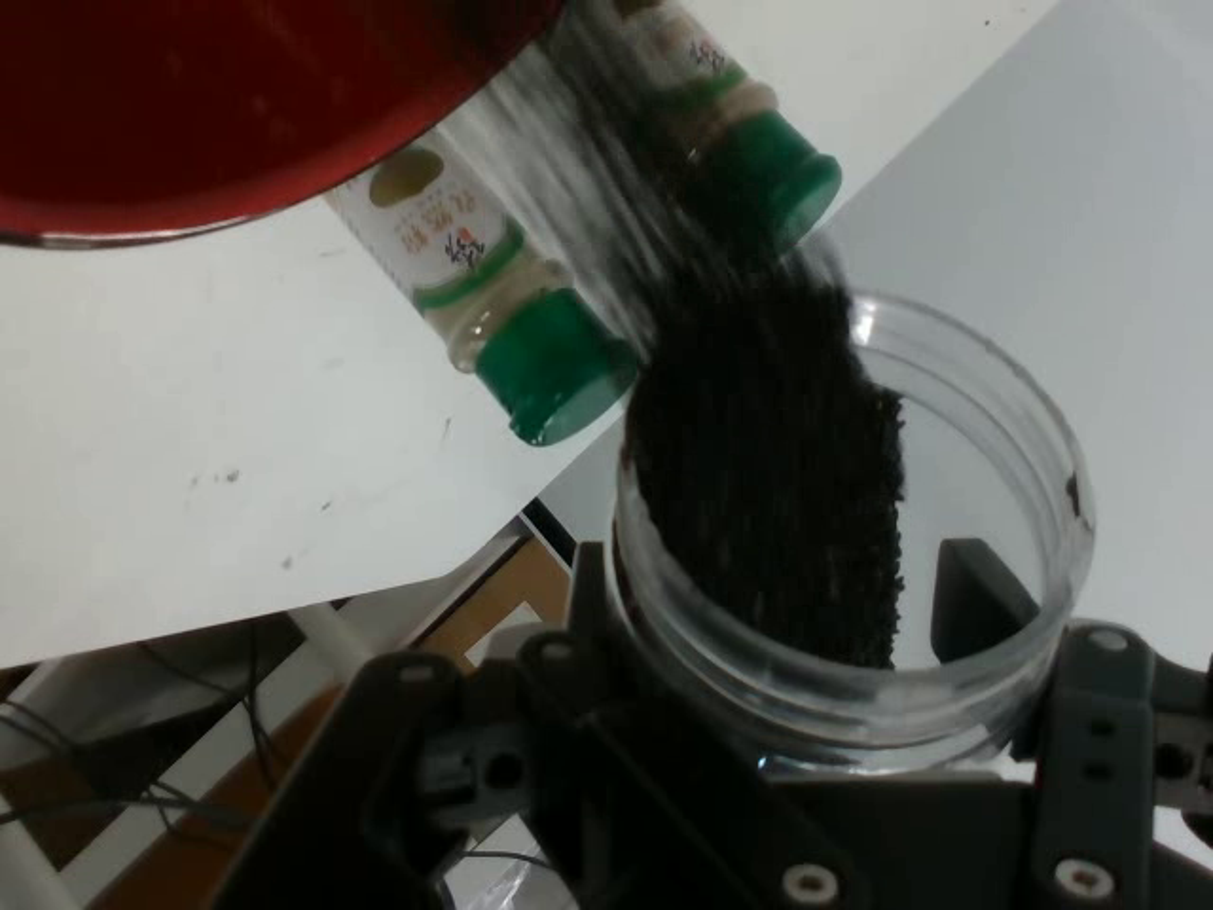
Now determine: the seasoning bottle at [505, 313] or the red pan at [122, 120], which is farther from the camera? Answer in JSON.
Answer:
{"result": "seasoning bottle"}
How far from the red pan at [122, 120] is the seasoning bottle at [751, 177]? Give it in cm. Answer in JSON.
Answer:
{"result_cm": 14.8}
